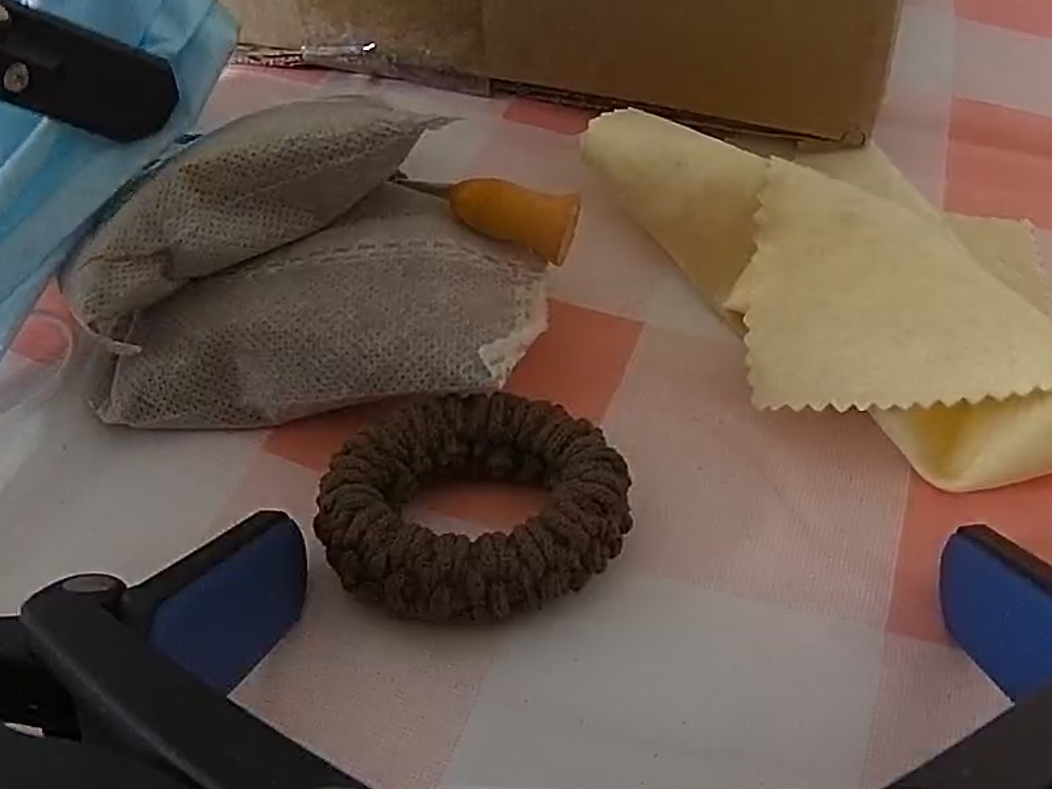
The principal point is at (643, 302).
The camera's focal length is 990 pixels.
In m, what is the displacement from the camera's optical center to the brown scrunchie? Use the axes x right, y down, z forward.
(-0.021, 0.021, 0.157)
